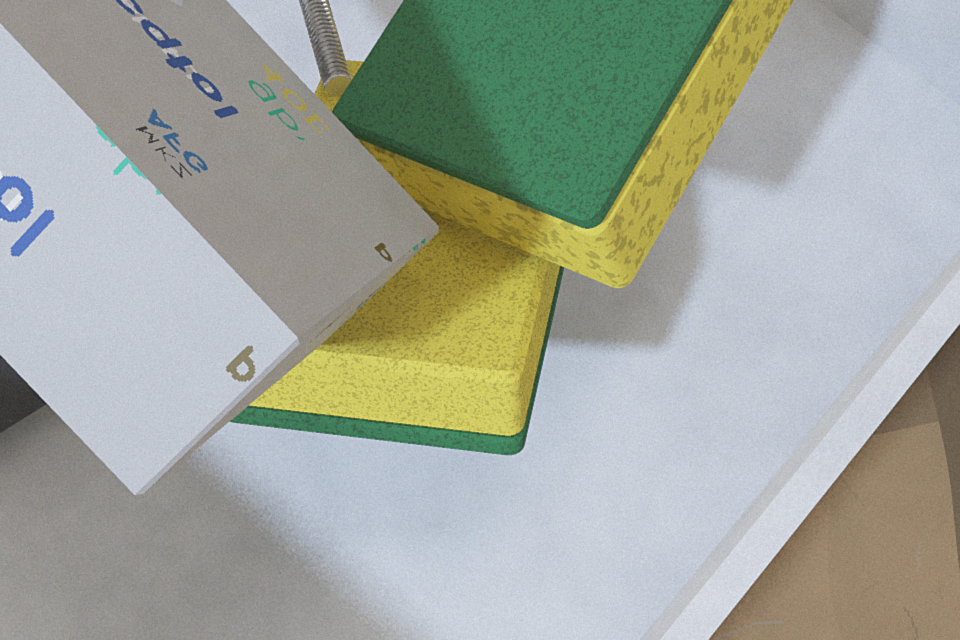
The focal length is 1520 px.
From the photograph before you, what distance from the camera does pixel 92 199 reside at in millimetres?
233

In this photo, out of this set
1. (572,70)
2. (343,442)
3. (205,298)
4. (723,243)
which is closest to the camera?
(205,298)

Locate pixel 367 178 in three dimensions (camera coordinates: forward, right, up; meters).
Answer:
(0.310, -0.023, 0.029)

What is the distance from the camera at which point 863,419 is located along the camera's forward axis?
0.258 m

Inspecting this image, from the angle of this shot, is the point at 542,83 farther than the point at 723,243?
No

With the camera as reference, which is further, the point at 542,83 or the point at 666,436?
the point at 666,436

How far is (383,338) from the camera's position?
33.6 cm

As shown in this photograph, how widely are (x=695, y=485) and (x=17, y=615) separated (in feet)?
0.612

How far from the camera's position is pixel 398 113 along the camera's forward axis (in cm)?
33.6

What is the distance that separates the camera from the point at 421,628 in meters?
0.405

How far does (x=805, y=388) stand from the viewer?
0.440 meters

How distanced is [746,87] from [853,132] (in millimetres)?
36

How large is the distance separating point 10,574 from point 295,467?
3.15 inches

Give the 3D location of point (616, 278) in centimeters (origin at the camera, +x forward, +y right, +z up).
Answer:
(33.5, 3.0, 0.9)

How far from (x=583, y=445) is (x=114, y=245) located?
0.712 feet

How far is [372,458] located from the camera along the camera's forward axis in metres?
0.422

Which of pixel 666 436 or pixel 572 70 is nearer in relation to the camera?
pixel 572 70

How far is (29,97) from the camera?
231 millimetres

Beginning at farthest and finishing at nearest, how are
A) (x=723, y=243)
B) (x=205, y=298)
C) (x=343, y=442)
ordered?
(x=723, y=243)
(x=343, y=442)
(x=205, y=298)

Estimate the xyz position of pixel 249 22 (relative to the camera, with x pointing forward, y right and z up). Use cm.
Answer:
(47.3, -7.2, 9.3)

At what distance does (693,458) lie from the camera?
0.429m

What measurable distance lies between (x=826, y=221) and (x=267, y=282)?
26.4 cm

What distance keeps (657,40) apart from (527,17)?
31 mm
